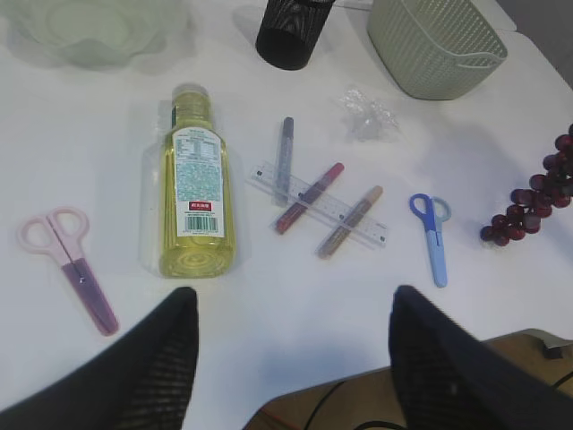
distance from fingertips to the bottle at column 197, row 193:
27cm.
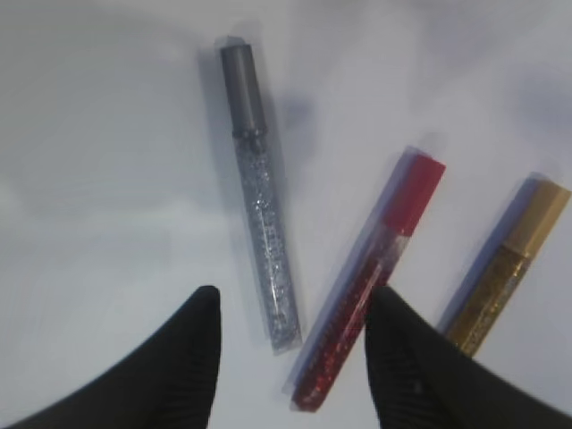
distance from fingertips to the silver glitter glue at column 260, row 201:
7cm.
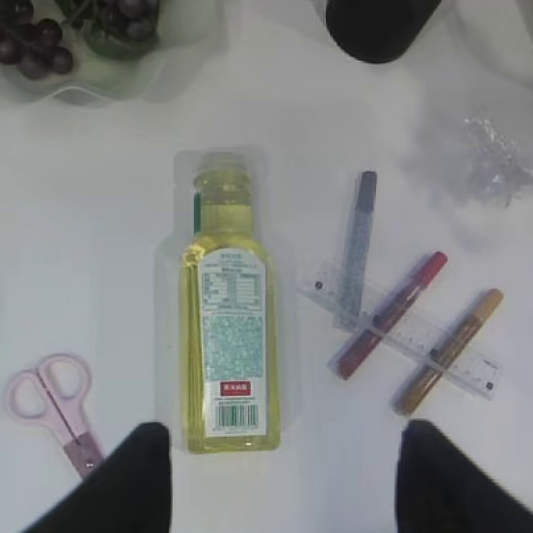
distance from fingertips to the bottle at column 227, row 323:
28cm.
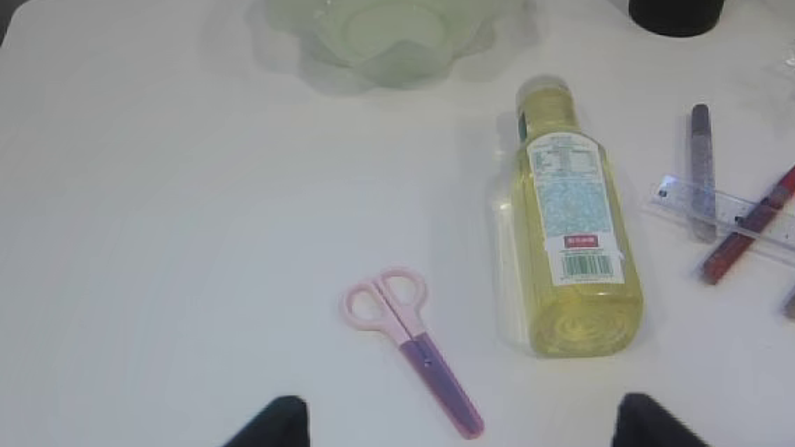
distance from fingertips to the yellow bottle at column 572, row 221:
28cm.
